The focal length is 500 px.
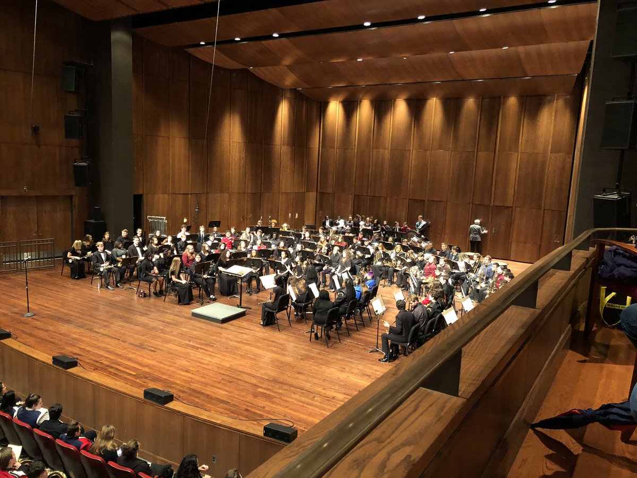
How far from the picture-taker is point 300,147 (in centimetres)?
2386

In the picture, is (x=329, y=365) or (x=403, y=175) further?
(x=403, y=175)

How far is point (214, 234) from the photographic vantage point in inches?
634

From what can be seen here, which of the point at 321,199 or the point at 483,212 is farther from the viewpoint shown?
the point at 321,199

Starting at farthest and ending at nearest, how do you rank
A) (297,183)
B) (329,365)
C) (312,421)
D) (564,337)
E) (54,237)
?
(297,183) → (54,237) → (329,365) → (312,421) → (564,337)

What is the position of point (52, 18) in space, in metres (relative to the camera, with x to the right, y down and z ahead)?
(-7.97, -6.59, 14.83)

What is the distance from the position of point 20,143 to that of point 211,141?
7012 mm

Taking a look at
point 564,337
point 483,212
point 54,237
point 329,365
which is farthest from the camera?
point 483,212

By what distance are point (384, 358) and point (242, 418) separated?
121 inches

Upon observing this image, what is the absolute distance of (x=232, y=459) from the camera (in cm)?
563

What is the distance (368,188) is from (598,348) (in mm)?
19152

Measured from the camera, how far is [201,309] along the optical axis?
429 inches

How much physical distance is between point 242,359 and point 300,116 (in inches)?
669

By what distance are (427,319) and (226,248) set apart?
7.18m

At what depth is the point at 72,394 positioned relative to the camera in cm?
675

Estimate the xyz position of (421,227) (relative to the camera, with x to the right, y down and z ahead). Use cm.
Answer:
(430, -50, 2075)

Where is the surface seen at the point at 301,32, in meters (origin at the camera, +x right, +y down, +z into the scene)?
(-0.53, -6.53, 15.68)

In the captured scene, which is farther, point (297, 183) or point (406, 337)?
point (297, 183)

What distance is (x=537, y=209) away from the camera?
19000mm

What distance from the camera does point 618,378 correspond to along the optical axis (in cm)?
352

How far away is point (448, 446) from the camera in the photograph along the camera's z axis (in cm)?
166

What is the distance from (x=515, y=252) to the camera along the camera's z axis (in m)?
19.5

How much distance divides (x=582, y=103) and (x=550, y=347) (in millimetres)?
16857
